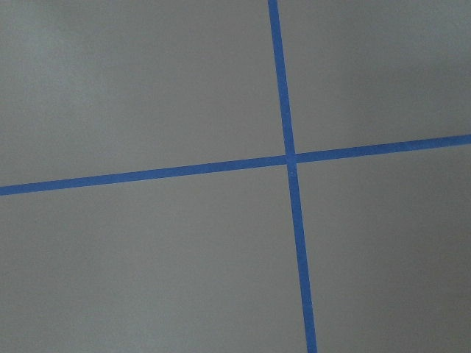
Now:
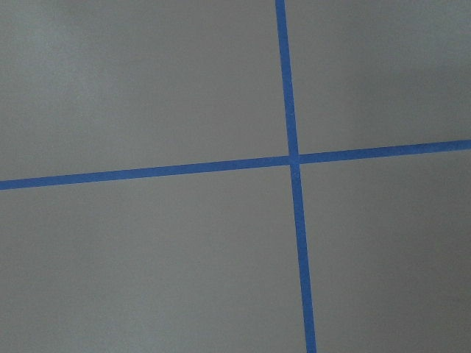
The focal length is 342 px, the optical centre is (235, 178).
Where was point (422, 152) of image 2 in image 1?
[418, 148]
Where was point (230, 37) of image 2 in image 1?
[224, 38]
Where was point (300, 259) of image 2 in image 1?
[299, 258]
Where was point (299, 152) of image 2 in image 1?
[296, 151]
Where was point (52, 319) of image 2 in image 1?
[53, 323]
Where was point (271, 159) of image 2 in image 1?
[267, 159]
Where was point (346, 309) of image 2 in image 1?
[346, 308]
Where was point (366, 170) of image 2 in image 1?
[362, 168]
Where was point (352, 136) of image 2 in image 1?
[348, 134]
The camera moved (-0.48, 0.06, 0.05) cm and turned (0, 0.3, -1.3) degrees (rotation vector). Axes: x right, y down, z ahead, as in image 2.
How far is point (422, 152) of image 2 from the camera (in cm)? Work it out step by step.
Match in image 1: (418, 148)
Lens distortion: small
With the camera's turn undone = (418, 148) rotated by (0, -0.3, 1.3) degrees = (416, 152)
Disparity in x = 416 - 422 = -6 px, too small to triangulate
Depth by eye: about 34.8 cm
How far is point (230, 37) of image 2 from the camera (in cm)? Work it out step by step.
Match in image 1: (224, 38)
Lens distortion: small
With the camera's turn undone = (224, 38) rotated by (0, -0.3, 1.3) degrees = (225, 38)
Disparity in x = 225 - 230 = -5 px, too small to triangulate
Depth by eye: about 37.2 cm
